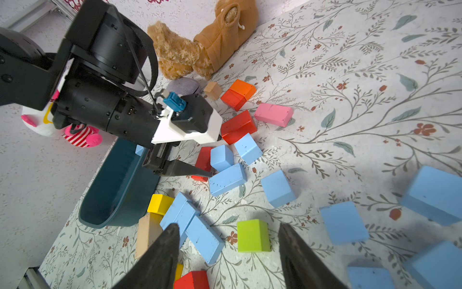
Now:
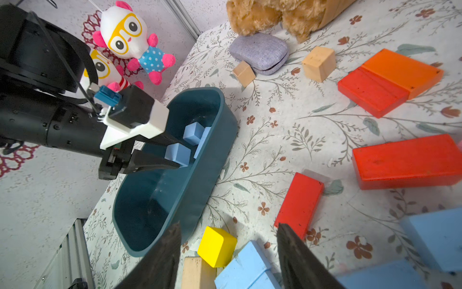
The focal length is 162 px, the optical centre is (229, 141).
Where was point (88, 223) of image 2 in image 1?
[45, 262]
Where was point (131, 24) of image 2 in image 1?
hidden
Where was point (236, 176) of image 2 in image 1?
hidden
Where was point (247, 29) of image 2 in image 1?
[173, 76]
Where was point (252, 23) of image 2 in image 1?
[175, 72]
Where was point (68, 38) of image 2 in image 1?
moved
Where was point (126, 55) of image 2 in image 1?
hidden
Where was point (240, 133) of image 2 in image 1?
hidden
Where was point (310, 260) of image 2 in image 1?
on the gripper
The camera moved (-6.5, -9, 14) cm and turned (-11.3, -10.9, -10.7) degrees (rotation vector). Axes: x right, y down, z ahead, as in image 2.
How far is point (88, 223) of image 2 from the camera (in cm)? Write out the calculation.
Same point in image 1: (45, 262)
Lens distortion: small, but non-square pixels can throw off triangulation
Depth by eye ≈ 44.5 cm
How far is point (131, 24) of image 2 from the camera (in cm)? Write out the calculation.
Same point in image 1: hidden, so can't triangulate
Depth by eye ≈ 43.4 cm
